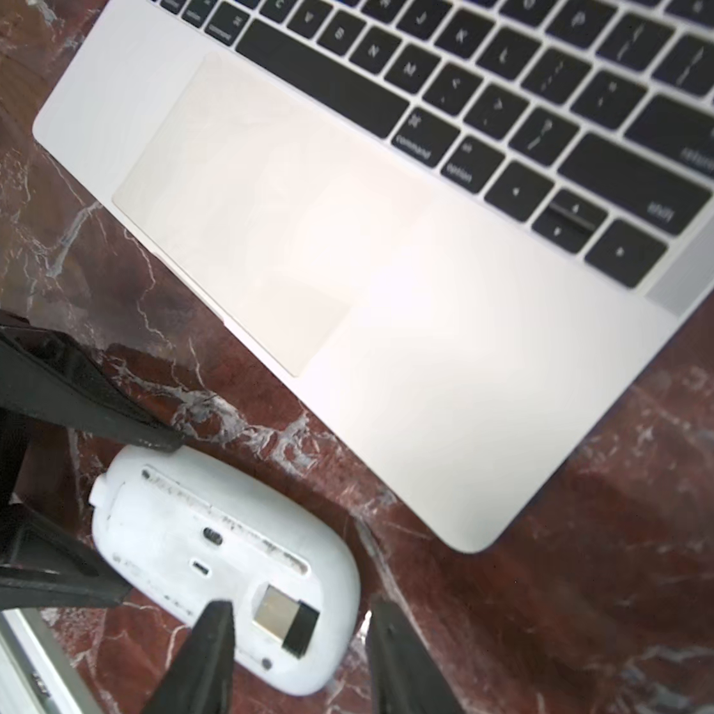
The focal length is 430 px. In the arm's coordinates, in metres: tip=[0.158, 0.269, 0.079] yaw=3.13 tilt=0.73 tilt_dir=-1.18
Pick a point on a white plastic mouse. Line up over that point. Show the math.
White plastic mouse: at (196, 531)
Where the gripper would land: (353, 572)
Error right in the image ~ -0.056 m
Error up in the image ~ 0.010 m
Image right, in the arm's axes = (cos(yaw), sin(yaw)) = (cos(3.13), sin(3.13)) = (-1.000, 0.012)
Image up, in the arm's axes = (-sin(yaw), cos(yaw)) = (-0.012, -1.000)
Move = error right * image right + error up * image up = -0.056 * (-1.000, 0.012) + 0.010 * (-0.012, -1.000) = (0.056, -0.011) m
Goal = tip + move = (0.158, 0.269) + (0.056, -0.011) = (0.214, 0.258) m
Distance to move = sqrt(0.056**2 + (-0.011)**2) = 0.057 m
Lined up already (within 0.02 m)? 0.057 >= 0.02, so no
